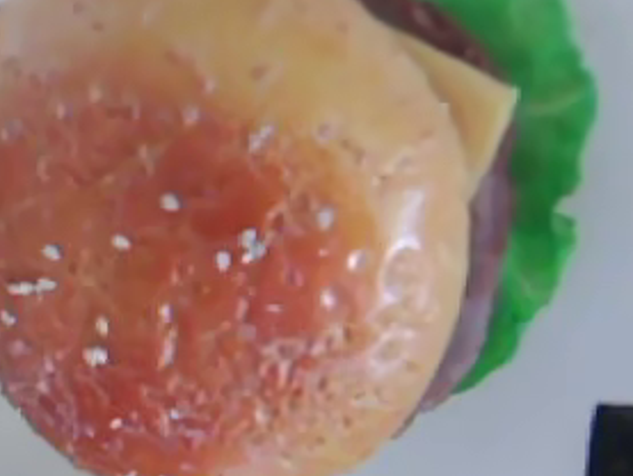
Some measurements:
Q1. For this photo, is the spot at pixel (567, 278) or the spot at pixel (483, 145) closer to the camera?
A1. The spot at pixel (483, 145)

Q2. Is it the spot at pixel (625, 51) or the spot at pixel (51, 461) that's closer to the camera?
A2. The spot at pixel (625, 51)

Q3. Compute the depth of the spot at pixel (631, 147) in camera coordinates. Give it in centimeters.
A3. 20.7 cm

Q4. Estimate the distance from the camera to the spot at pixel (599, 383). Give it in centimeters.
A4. 22.0 cm

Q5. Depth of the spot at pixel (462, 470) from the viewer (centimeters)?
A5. 23.6 cm

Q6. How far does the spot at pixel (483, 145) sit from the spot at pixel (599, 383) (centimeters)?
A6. 7.1 cm

